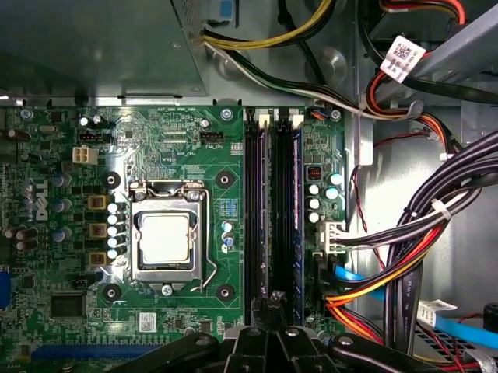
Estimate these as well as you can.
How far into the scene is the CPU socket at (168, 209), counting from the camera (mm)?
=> 200
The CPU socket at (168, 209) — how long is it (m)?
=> 0.067
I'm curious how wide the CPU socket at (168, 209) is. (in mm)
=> 47
